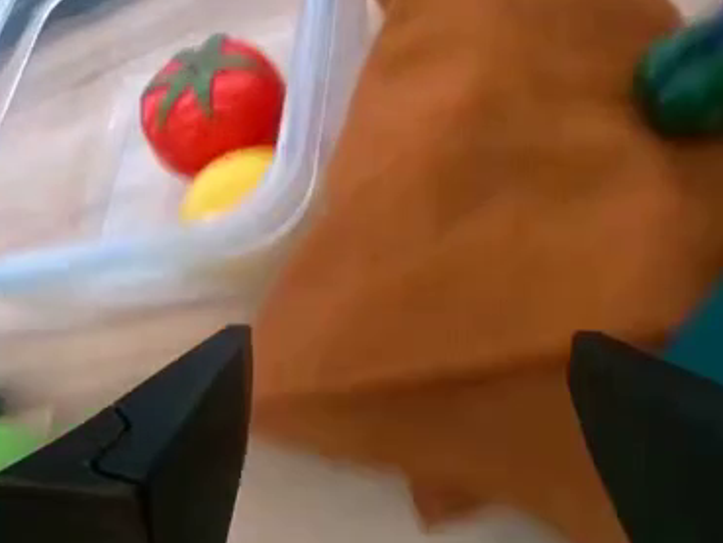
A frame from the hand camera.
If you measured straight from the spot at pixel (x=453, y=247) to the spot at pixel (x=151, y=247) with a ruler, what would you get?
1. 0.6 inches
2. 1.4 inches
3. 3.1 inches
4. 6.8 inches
3.
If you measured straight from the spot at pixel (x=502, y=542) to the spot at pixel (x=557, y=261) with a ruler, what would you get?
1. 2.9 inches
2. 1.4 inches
1.
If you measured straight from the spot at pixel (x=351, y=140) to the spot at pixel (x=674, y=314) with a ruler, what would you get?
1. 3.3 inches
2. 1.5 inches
1.
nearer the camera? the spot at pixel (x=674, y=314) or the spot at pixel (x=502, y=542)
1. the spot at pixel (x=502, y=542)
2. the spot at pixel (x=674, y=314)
2.
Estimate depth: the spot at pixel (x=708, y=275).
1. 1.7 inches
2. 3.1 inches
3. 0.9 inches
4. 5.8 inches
4.
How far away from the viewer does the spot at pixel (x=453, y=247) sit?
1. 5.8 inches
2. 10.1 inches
1.
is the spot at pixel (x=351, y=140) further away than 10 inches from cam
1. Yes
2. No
2.
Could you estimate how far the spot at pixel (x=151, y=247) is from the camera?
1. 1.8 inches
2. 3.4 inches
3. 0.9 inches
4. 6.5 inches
4.
